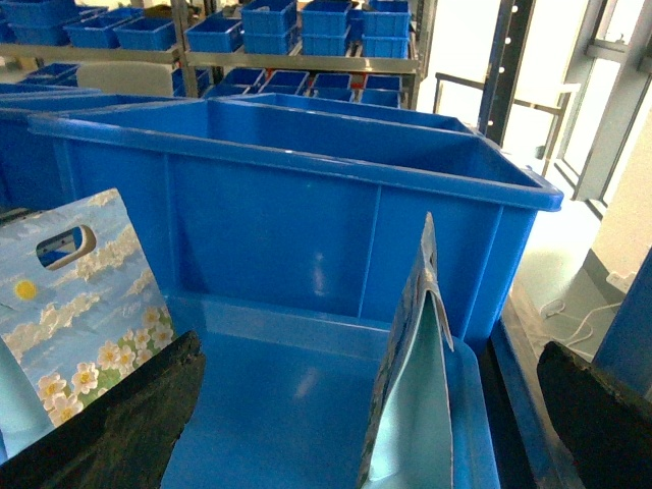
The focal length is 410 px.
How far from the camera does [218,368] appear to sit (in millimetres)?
350

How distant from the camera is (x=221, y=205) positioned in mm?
359

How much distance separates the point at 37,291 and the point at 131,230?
0.09 meters

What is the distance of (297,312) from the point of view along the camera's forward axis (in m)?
0.39

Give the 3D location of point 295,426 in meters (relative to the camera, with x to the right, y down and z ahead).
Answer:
(-0.030, 0.128, 0.305)

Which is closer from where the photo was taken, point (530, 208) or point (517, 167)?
point (530, 208)

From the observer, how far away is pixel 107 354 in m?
0.27

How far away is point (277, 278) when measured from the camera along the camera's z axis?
1.258ft

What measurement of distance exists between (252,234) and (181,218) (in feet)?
0.22

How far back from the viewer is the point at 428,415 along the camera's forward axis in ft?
0.69

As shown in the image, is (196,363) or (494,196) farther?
(494,196)

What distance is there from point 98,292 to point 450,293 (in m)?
0.28

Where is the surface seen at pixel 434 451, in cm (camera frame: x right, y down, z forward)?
(5.1, 10.3, 21.5)

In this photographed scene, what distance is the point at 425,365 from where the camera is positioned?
0.657ft

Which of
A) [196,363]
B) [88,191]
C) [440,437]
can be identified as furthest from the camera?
[88,191]

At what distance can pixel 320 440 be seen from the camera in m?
0.30

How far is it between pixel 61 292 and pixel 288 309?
0.19 meters

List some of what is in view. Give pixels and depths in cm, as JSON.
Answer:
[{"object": "edge-on bag", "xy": [418, 387], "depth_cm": 20.9}]
